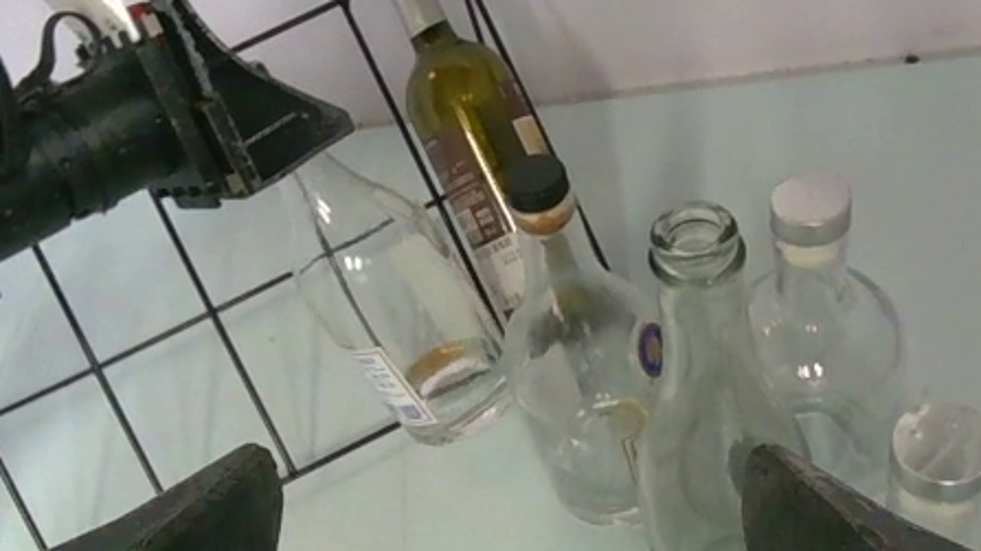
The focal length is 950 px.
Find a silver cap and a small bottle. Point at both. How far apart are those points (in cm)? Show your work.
Silver cap: at (808, 203), depth ≈ 39.1 cm
Small bottle: at (718, 413), depth ≈ 36.2 cm
Difference in the image plane ≈ 9.6 cm
Depth difference = 39.1 − 36.2 = 2.9 cm
Straight-line distance = √(difference in the image plane² + depth difference²) = √(9.6² + 2.9²) = 10.0 cm
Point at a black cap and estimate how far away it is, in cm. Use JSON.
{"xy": [538, 187], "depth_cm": 40.4}
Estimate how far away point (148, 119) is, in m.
0.43
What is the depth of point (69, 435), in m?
0.74
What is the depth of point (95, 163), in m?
0.42
